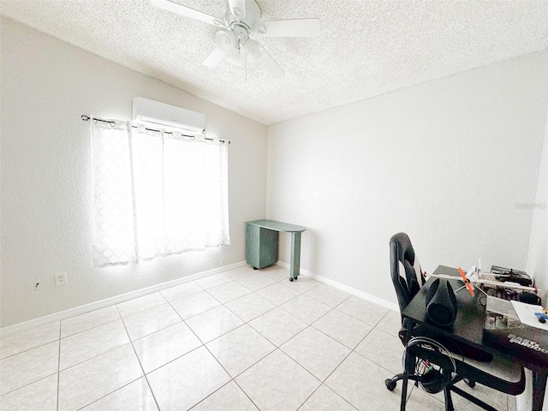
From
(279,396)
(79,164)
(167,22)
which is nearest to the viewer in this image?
(279,396)

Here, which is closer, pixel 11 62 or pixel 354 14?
pixel 354 14

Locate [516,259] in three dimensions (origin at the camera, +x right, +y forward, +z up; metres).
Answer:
(1.94, 1.61, -0.43)

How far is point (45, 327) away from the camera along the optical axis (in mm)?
1813

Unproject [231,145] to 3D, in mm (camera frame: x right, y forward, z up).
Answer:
(-649, 3084, 924)

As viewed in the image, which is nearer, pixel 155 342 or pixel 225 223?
pixel 155 342

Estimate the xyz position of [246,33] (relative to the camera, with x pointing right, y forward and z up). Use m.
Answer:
(-0.19, 1.38, 1.18)

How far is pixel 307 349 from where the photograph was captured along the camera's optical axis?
1.65 metres

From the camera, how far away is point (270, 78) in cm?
214

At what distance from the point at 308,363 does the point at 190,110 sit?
2.84 metres

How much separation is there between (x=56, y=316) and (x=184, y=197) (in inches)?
63.6

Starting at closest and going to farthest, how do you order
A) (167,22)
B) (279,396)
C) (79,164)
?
(279,396), (167,22), (79,164)

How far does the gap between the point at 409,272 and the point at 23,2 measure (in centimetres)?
324

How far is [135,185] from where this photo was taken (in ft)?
7.24

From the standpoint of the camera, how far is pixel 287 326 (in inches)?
75.7

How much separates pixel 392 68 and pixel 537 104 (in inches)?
42.2

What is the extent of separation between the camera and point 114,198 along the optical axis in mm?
2078

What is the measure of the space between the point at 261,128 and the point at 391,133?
2069 mm

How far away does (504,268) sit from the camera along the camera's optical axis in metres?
1.51

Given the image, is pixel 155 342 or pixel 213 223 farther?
pixel 213 223

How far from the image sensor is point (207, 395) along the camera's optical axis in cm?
126

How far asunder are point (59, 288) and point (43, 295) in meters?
0.11

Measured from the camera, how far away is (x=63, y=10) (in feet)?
4.87
